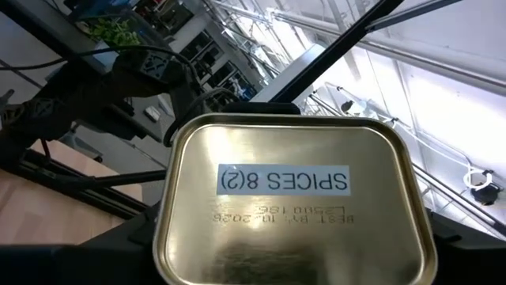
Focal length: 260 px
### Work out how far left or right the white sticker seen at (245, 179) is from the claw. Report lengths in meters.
left: 0.013 meters

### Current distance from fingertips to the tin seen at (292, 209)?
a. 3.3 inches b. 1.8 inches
b. 1.8 inches

